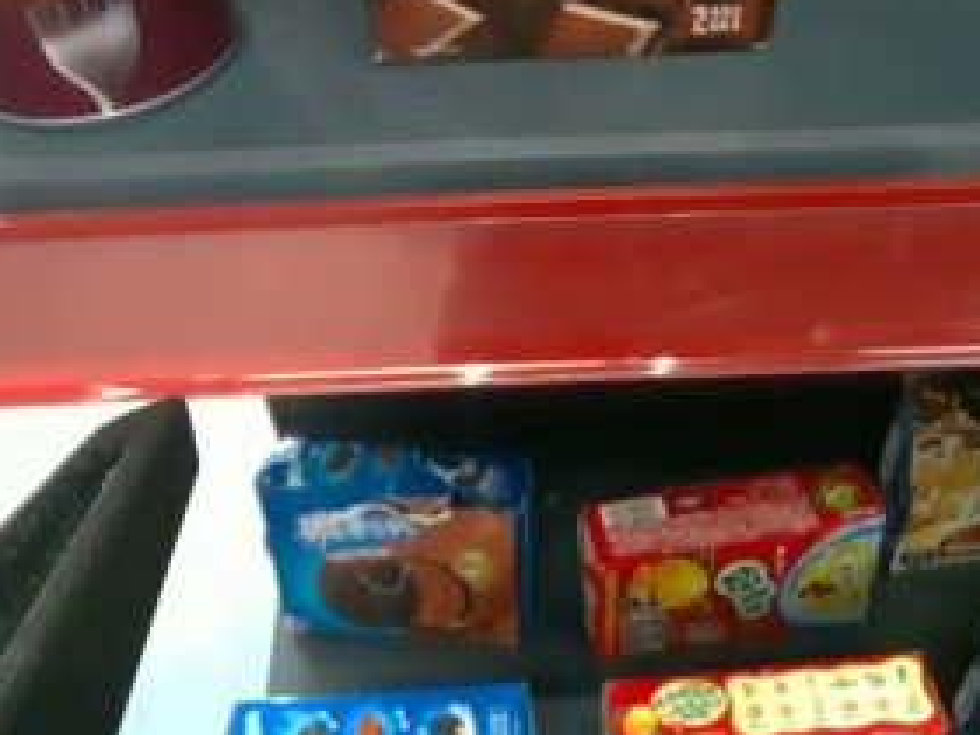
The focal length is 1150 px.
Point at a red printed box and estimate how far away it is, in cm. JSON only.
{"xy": [733, 558], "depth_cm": 57.9}
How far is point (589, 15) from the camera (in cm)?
25.4
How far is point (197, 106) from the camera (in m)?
0.254
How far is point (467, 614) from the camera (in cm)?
61.9
